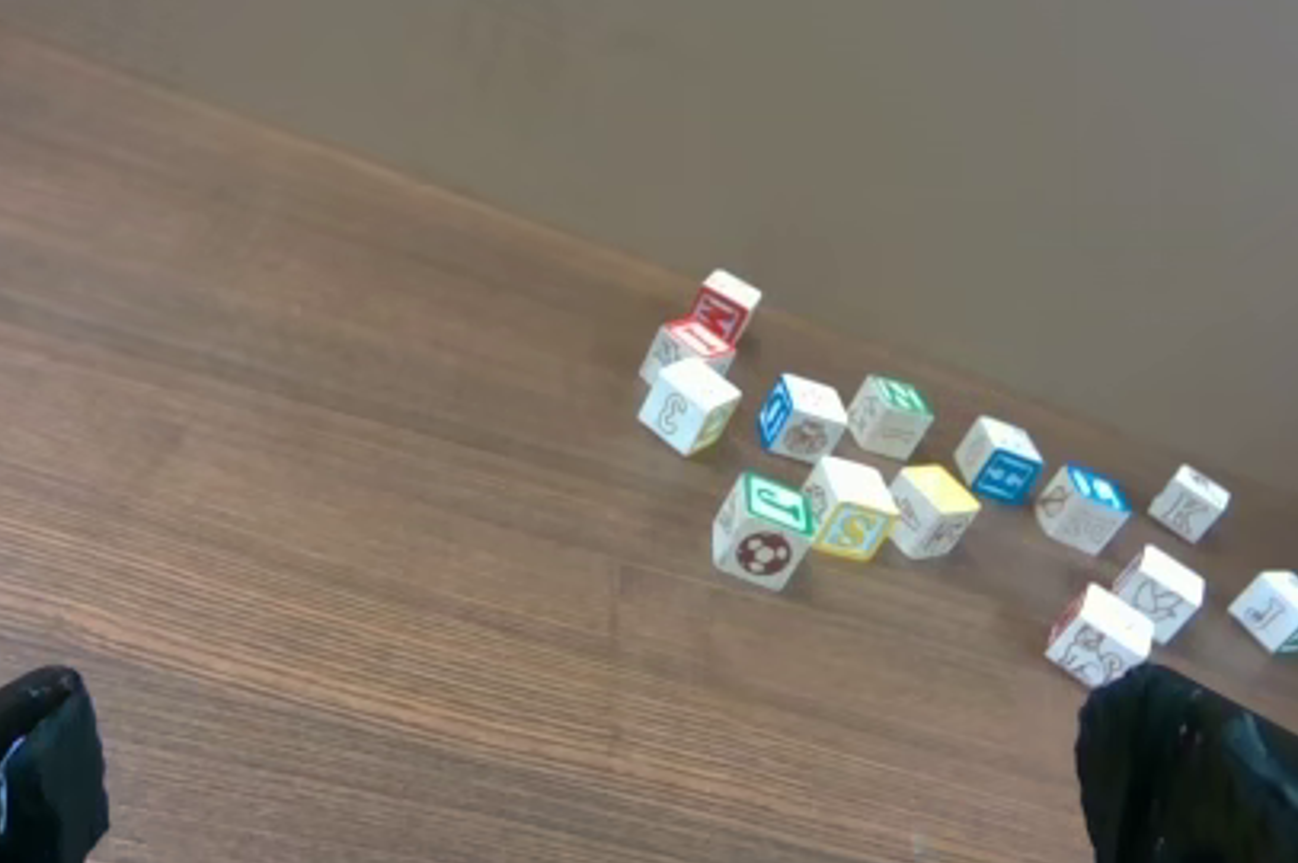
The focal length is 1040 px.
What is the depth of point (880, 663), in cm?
40.2
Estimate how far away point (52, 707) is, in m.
0.09
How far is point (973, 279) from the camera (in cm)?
65.0
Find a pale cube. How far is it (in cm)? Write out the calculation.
Pixel: (688, 404)
Edges: (652, 386), (725, 426)
Size in the image = √((725 − 652)² + (426 − 386)²) = 83 px
Real size ≈ 3.7 cm
Depth = focal length × real size ÷ size in the image = 1040 × 3.7 ÷ 83 = 46.4 cm
